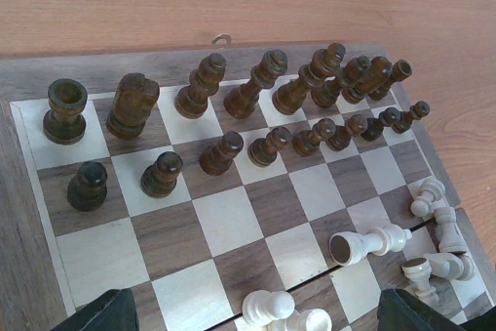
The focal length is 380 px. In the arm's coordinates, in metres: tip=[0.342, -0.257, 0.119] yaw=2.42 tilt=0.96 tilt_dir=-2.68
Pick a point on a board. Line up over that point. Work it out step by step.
Board: at (237, 232)
Where the gripper would land: (166, 327)
Error right in the picture ≈ 0.031 m
Error up in the picture ≈ 0.045 m
Picture right, in the arm's axes = (cos(yaw), sin(yaw)) = (cos(2.42), sin(2.42)) = (-0.751, 0.661)
Picture up, in the arm's axes = (-sin(yaw), cos(yaw)) = (-0.661, -0.751)
Move = error right × picture right + error up × picture up = 0.031 × (-0.751, 0.661) + 0.045 × (-0.661, -0.751) = (-0.053, -0.013) m
Target = tip + move = (0.342, -0.257) + (-0.053, -0.013) = (0.289, -0.270) m
Distance to move = √((-0.053)² + (-0.013)²) = 0.055 m
Lined up before moving (within 0.02 m)? 0.055 ≥ 0.02, so no
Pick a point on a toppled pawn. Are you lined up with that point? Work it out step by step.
Toppled pawn: at (159, 176)
Where the gripper would land: (166, 327)
Error right in the picture ≈ -0.015 m
Error up in the picture ≈ 0.058 m
Picture right, in the arm's axes = (cos(yaw), sin(yaw)) = (cos(2.42), sin(2.42)) = (-0.751, 0.661)
Picture up, in the arm's axes = (-sin(yaw), cos(yaw)) = (-0.661, -0.751)
Move = error right × picture right + error up × picture up = -0.015 × (-0.751, 0.661) + 0.058 × (-0.661, -0.751) = (-0.027, -0.053) m
Target = tip + move = (0.342, -0.257) + (-0.027, -0.053) = (0.315, -0.310) m
Distance to move = √((-0.027)² + (-0.053)²) = 0.059 m
Lined up (within 0.02 m)? 0.059 ≥ 0.02, so no
